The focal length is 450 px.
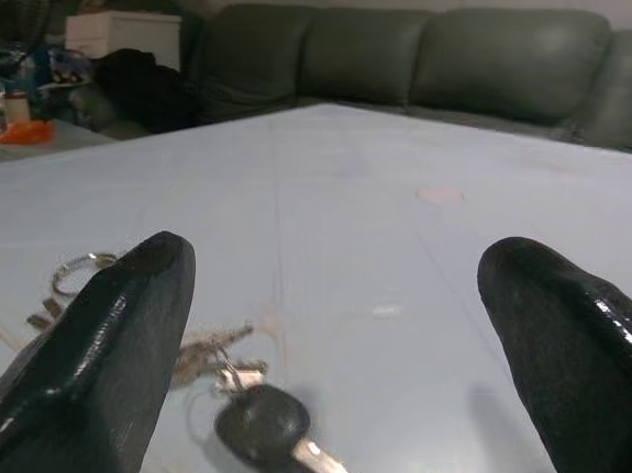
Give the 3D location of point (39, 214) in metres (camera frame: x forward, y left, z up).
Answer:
(0.343, 0.217, 0.017)

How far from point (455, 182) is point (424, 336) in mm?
283

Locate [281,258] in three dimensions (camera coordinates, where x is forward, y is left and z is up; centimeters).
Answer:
(30.7, 2.3, -1.5)

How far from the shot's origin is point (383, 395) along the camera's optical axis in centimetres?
20.1

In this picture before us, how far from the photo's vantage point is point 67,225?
328 mm

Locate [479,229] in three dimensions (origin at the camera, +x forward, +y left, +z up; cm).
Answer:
(37.6, -13.6, 0.6)

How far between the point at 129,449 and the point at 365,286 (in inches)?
8.81

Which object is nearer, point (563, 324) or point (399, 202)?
point (563, 324)

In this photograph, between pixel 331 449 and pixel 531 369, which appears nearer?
pixel 531 369

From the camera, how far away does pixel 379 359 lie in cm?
22.2

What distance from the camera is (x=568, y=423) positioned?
73 mm

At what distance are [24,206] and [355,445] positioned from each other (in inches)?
12.79

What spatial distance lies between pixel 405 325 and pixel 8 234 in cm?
27.9

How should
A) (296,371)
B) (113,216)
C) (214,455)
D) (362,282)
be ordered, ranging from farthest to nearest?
(113,216), (362,282), (296,371), (214,455)

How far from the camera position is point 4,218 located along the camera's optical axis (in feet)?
1.090

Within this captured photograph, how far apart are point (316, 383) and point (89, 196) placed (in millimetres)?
284

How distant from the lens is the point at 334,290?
27.6cm

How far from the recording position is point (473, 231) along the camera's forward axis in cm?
37.3

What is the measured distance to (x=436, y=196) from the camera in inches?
17.37

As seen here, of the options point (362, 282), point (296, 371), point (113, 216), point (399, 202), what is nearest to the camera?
point (296, 371)

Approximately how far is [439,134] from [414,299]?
514 millimetres

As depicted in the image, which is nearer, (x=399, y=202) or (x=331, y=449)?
(x=331, y=449)

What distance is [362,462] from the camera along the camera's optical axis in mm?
171
